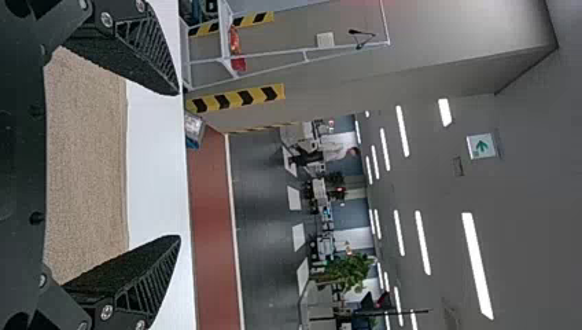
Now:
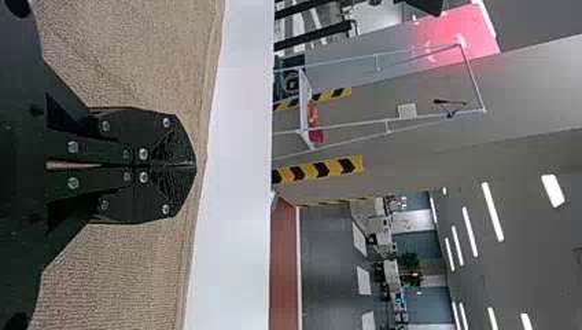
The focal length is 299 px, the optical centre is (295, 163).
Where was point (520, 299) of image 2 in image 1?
[417, 200]
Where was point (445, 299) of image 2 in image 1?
[364, 207]
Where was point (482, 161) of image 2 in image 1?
[387, 89]
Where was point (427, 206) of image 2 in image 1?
[352, 129]
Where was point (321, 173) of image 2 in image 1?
[246, 102]
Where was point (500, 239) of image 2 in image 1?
[406, 155]
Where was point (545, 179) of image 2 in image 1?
[440, 102]
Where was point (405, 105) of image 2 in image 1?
[324, 33]
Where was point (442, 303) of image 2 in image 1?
[362, 211]
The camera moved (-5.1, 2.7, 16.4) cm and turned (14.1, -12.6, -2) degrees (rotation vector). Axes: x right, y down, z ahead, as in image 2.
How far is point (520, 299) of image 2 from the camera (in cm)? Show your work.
In image 1: (417, 200)
Lens distortion: small
Without the rotation = (417, 200) rotated by (-14.1, 12.6, 2) degrees = (513, 296)
Shift in x = 513 - 520 = -7 px, too small to triangulate
Estimated depth: about 486.5 cm
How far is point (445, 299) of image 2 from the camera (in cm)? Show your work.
In image 1: (364, 207)
Lens distortion: small
Without the rotation = (364, 207) rotated by (-14.1, 12.6, 2) degrees = (444, 298)
Shift in x = 444 - 445 = -1 px, too small to triangulate
Estimated depth: about 1161.9 cm
